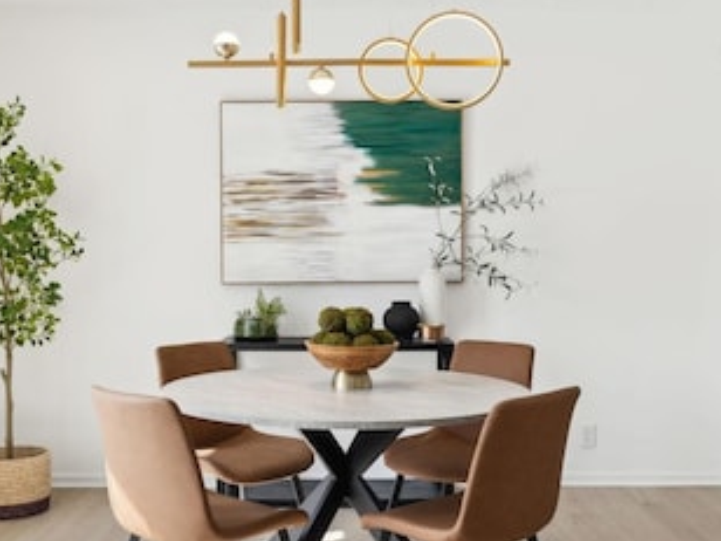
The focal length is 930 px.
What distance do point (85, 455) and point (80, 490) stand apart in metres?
0.18

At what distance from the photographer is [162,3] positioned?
15.5ft

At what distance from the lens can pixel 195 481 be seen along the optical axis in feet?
7.91

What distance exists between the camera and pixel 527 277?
4899mm

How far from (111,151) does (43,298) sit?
922mm

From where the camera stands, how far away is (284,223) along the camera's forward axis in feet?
15.9

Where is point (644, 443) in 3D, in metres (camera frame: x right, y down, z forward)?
(1.50, 0.91, 4.92)

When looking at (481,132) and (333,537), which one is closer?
(333,537)

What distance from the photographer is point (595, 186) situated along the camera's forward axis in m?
4.91

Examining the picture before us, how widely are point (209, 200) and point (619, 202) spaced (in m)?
2.15

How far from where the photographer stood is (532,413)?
2443 millimetres

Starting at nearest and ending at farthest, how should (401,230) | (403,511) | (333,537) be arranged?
1. (403,511)
2. (333,537)
3. (401,230)

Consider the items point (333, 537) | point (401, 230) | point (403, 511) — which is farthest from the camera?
point (401, 230)

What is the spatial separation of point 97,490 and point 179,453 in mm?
2623

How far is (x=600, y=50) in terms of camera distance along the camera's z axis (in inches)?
193

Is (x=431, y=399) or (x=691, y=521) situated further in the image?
(x=691, y=521)

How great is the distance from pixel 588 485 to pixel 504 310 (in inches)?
39.9

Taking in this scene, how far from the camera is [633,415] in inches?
194

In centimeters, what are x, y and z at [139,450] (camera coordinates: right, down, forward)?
(-58, 48, 246)

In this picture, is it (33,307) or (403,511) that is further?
(33,307)

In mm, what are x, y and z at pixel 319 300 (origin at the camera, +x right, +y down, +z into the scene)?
(-215, 159, 4888)

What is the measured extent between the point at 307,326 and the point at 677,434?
2.03 metres

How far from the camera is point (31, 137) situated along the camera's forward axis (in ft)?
15.9
